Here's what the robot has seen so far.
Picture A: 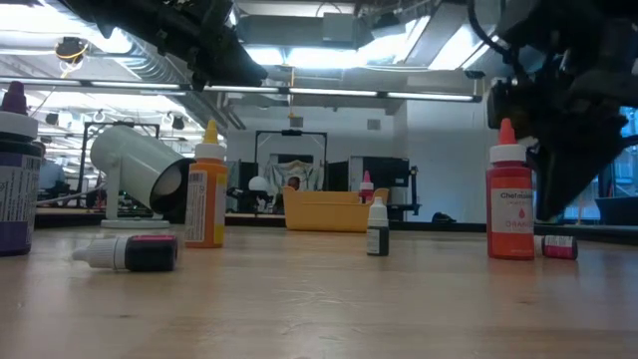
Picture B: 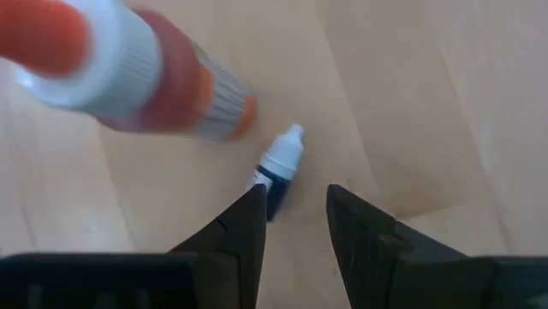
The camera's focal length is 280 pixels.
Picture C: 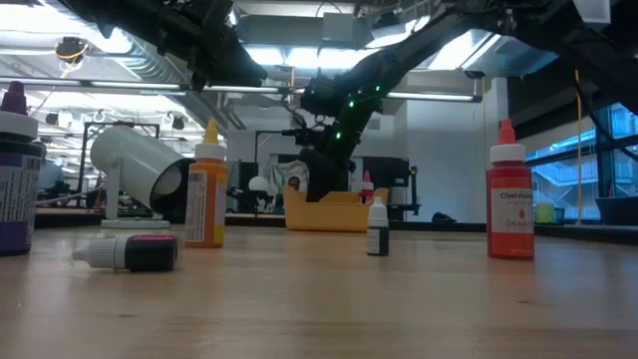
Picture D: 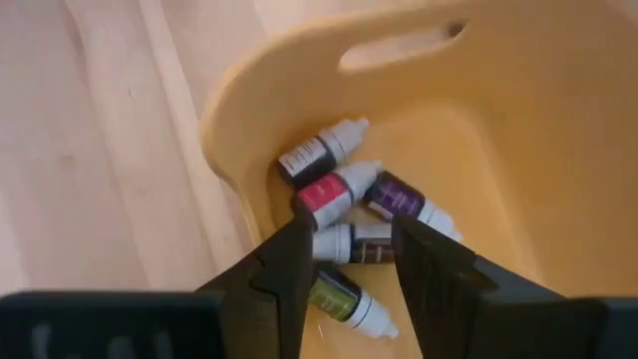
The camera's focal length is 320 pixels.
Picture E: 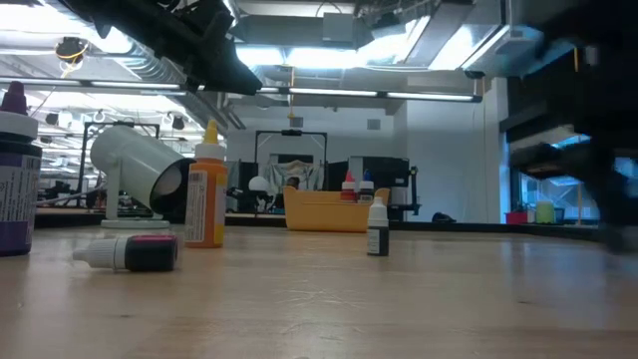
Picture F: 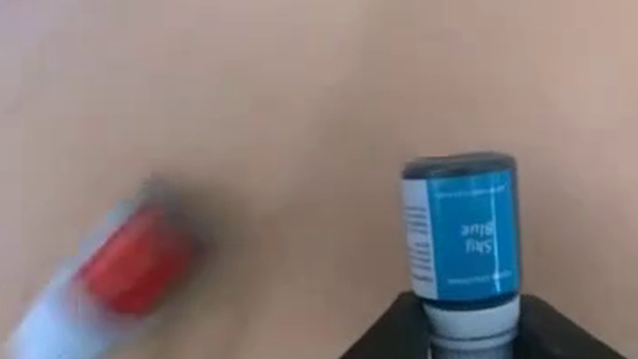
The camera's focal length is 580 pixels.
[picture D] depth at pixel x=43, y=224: 0.150 m
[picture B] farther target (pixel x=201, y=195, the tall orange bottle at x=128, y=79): pixel x=201, y=195
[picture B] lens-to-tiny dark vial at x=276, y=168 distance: 0.131 m
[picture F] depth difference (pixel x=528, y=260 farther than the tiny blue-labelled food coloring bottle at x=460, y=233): 0.025 m
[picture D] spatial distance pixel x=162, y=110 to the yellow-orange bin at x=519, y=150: 0.177 m
